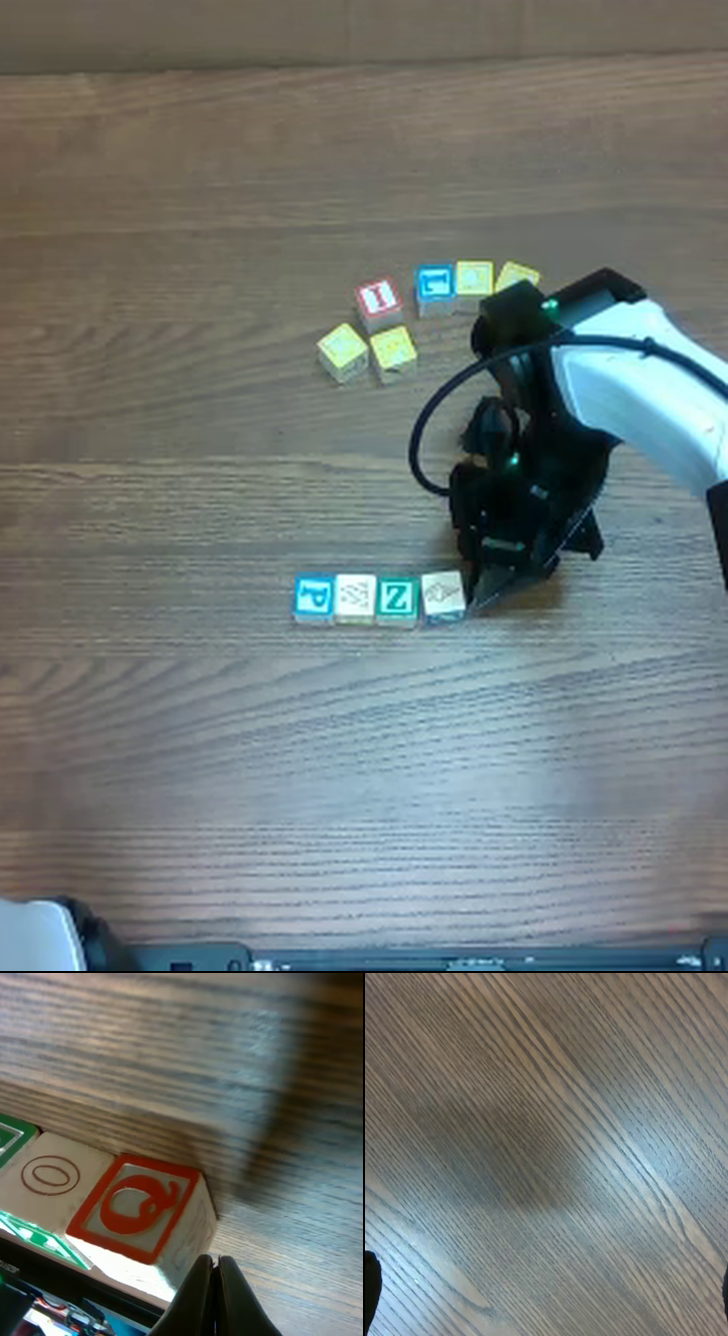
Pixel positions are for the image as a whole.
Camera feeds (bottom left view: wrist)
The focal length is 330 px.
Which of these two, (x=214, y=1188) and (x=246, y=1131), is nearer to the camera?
(x=246, y=1131)

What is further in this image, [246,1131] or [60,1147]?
[60,1147]

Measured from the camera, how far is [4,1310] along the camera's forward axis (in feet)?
1.189

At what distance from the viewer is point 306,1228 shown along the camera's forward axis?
92 millimetres

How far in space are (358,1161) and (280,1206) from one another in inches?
1.18

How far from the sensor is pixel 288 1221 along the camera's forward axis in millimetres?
93

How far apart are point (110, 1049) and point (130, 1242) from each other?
0.046 m

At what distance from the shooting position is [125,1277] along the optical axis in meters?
0.098

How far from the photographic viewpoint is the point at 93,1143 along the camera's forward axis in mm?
110

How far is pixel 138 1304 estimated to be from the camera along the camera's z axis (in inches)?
12.87

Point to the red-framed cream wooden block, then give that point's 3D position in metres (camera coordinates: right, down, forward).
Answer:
(136, 1210), at (-0.012, 0.015, 0.088)

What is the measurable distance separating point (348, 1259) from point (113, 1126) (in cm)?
8.0

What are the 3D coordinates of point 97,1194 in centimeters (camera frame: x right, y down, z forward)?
(-2.3, 1.1, 9.4)

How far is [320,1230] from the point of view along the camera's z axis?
9.0 centimetres

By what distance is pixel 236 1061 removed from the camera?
2.31 inches

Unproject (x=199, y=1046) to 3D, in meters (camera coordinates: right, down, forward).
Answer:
(0.003, -0.020, 0.060)

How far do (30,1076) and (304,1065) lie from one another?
0.245 feet

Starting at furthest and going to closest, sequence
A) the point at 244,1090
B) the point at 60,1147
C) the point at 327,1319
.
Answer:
the point at 327,1319 → the point at 60,1147 → the point at 244,1090
